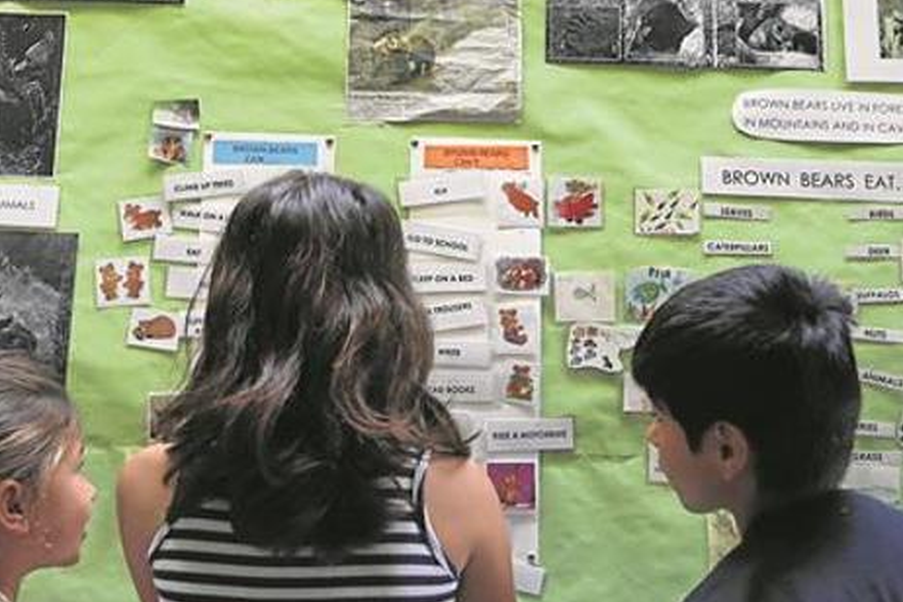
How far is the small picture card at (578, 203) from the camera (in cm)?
166.3
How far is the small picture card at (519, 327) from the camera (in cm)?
163.5
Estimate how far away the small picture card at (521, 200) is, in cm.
166.0
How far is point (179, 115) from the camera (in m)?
1.682
